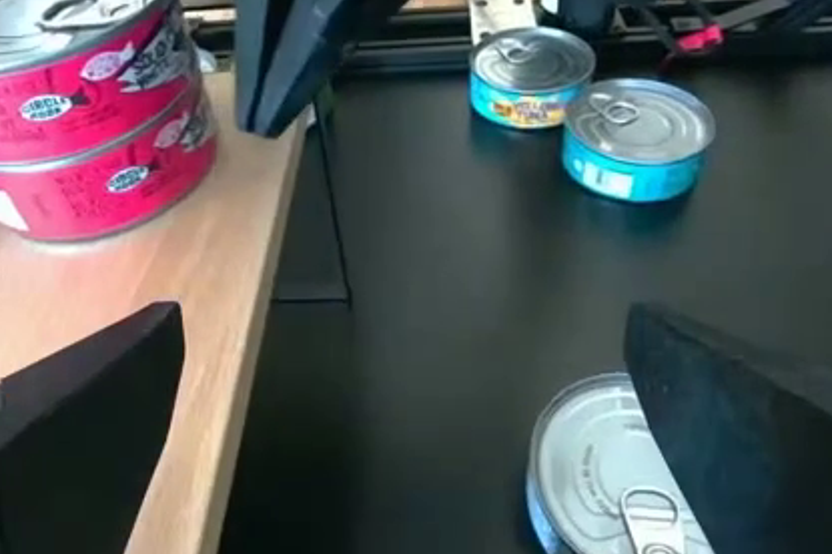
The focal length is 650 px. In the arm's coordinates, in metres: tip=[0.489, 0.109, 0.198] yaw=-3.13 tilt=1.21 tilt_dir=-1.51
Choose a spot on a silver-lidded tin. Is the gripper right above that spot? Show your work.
Silver-lidded tin: pixel (604, 492)
Spot straight below the gripper: below the picture
Error right in the picture ≈ 0.063 m
Error up in the picture ≈ 0.042 m
Picture right, in the arm's axes = (cos(yaw), sin(yaw)) = (cos(-3.13), sin(-3.13)) = (-1.000, -0.012)
Picture up, in the arm's axes = (-sin(yaw), cos(yaw)) = (0.012, -1.000)
Move = error right × picture right + error up × picture up = 0.063 × (-1.000, -0.012) + 0.042 × (0.012, -1.000) = (-0.062, -0.043) m
Goal = tip + move = (0.489, 0.109) + (-0.062, -0.043) = (0.427, 0.066) m
Length of the move = √((-0.062)² + (-0.043)²) = 0.075 m
Lined up (within 0.02 m)? 0.075 ≥ 0.02, so no
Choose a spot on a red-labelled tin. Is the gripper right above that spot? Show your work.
Red-labelled tin: pixel (77, 197)
Spot straight below the gripper: below the picture
Error right in the picture ≈ -0.093 m
Error up in the picture ≈ 0.075 m
Picture right, in the arm's axes = (cos(yaw), sin(yaw)) = (cos(-3.13), sin(-3.13)) = (-1.000, -0.012)
Picture up, in the arm's axes = (-sin(yaw), cos(yaw)) = (0.012, -1.000)
Move = error right × picture right + error up × picture up = -0.093 × (-1.000, -0.012) + 0.075 × (0.012, -1.000) = (0.094, -0.074) m
Goal = tip + move = (0.489, 0.109) + (0.094, -0.074) = (0.583, 0.035) m
Length of the move = √(0.094² + (-0.074)²) = 0.120 m
Lined up (within 0.02 m)? 0.120 ≥ 0.02, so no
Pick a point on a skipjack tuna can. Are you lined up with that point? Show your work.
Skipjack tuna can: pixel (37, 49)
Spot straight below the gripper: below the picture
Error right in the picture ≈ -0.090 m
Error up in the picture ≈ 0.085 m
Picture right, in the arm's axes = (cos(yaw), sin(yaw)) = (cos(-3.13), sin(-3.13)) = (-1.000, -0.012)
Picture up, in the arm's axes = (-sin(yaw), cos(yaw)) = (0.012, -1.000)
Move = error right × picture right + error up × picture up = -0.090 × (-1.000, -0.012) + 0.085 × (0.012, -1.000) = (0.091, -0.084) m
Goal = tip + move = (0.489, 0.109) + (0.091, -0.084) = (0.580, 0.025) m
Length of the move = √(0.091² + (-0.084)²) = 0.124 m
Lined up (within 0.02 m)? 0.124 ≥ 0.02, so no
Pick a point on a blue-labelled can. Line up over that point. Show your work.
Blue-labelled can: pixel (638, 125)
Spot straight below the gripper: below the picture
Error right in the picture ≈ 0.146 m
Error up in the picture ≈ 0.259 m
Picture right, in the arm's axes = (cos(yaw), sin(yaw)) = (cos(-3.13), sin(-3.13)) = (-1.000, -0.012)
Picture up, in the arm's axes = (-sin(yaw), cos(yaw)) = (0.012, -1.000)
Move = error right × picture right + error up × picture up = 0.146 × (-1.000, -0.012) + 0.259 × (0.012, -1.000) = (-0.143, -0.261) m
Goal = tip + move = (0.489, 0.109) + (-0.143, -0.261) = (0.346, -0.152) m
Length of the move = √((-0.143)² + (-0.261)²) = 0.298 m
Lined up already (within 0.02 m)? 0.298 ≥ 0.02, so no
